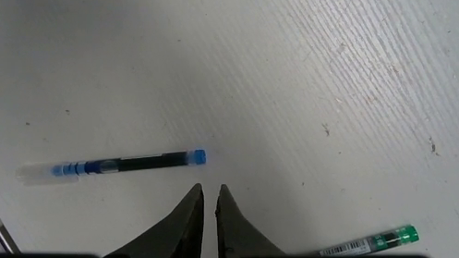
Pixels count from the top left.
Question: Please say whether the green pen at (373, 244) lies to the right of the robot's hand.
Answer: yep

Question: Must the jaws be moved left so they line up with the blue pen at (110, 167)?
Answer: yep

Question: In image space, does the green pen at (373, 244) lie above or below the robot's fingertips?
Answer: below

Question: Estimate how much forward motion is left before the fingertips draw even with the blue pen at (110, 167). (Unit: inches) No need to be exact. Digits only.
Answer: 3

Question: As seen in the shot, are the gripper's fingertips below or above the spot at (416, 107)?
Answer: below

